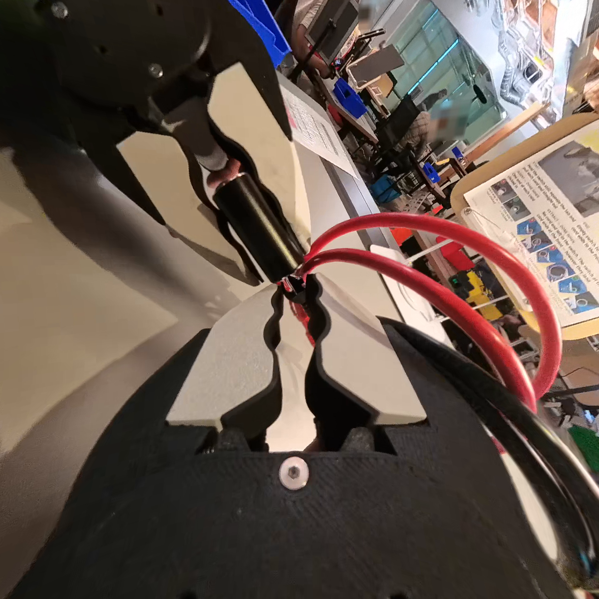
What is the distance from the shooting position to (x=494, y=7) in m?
4.557

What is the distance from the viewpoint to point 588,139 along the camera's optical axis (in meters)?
0.407

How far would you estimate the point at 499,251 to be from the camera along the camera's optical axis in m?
0.084

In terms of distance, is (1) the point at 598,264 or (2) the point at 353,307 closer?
(2) the point at 353,307

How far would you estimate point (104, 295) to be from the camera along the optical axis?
0.168 metres

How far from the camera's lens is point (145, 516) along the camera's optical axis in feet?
0.145

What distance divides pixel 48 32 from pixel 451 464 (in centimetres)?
21.1

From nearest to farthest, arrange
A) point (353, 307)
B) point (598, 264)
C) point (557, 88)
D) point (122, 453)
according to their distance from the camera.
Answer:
point (122, 453)
point (353, 307)
point (598, 264)
point (557, 88)

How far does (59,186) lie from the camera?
18.0 cm

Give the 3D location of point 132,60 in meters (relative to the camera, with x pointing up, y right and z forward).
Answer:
(0.105, -0.073, 0.111)

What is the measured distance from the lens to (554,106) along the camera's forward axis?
4457 millimetres

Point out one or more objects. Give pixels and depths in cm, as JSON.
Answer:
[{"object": "black plug", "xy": [295, 289], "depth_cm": 13.2}]

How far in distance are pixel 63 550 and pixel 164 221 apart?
12.0cm

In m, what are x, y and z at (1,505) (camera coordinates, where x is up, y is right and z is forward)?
(-0.088, -0.127, 0.107)

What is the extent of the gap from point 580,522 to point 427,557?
54mm

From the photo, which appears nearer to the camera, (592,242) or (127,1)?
(127,1)

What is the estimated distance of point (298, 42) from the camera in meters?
1.687

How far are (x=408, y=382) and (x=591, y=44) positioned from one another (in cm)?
568.4
